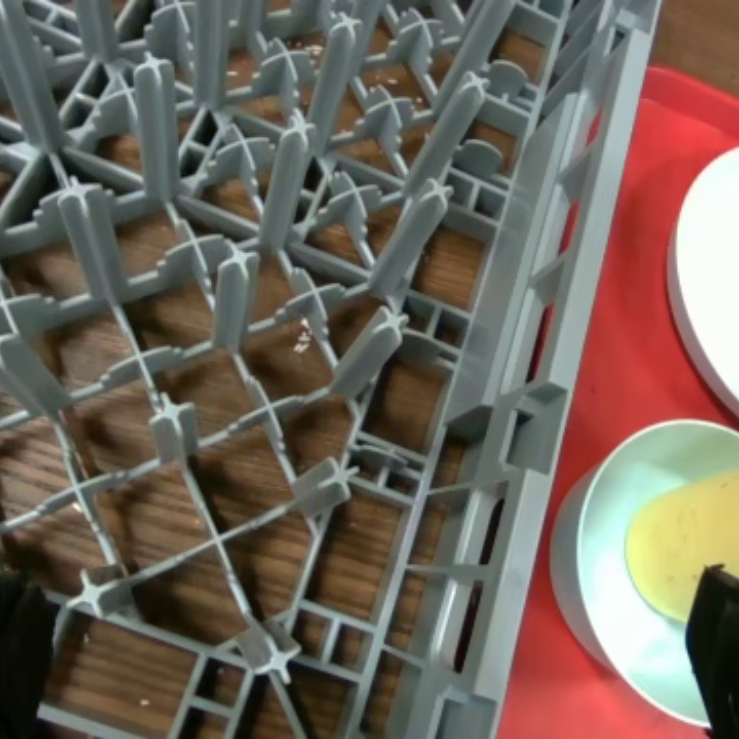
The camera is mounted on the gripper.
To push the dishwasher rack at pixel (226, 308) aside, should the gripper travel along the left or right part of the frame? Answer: Left
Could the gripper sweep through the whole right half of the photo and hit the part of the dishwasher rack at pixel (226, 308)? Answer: No
